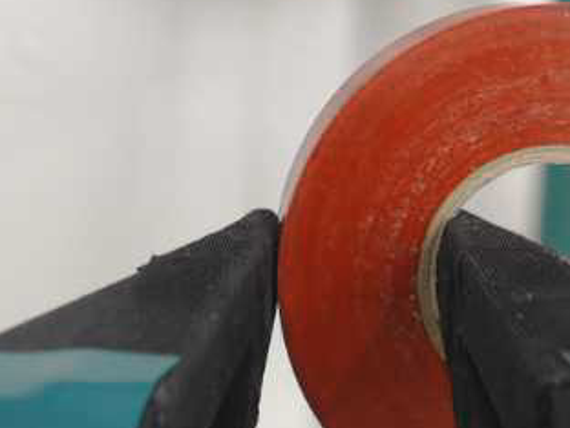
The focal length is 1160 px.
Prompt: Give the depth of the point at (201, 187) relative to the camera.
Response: 25.9 centimetres

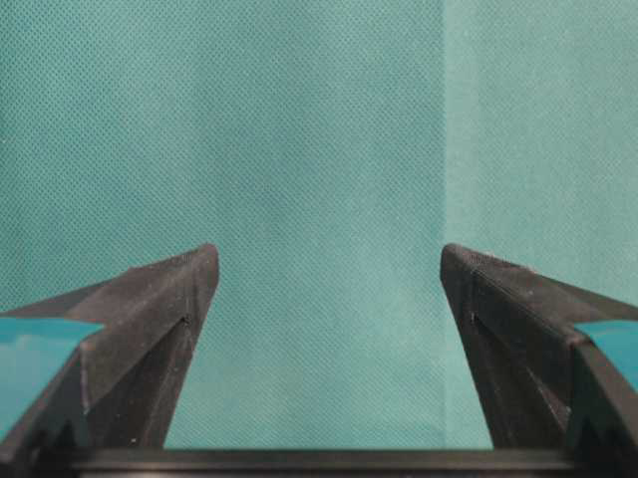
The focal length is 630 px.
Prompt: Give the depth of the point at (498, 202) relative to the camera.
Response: 22.2 centimetres

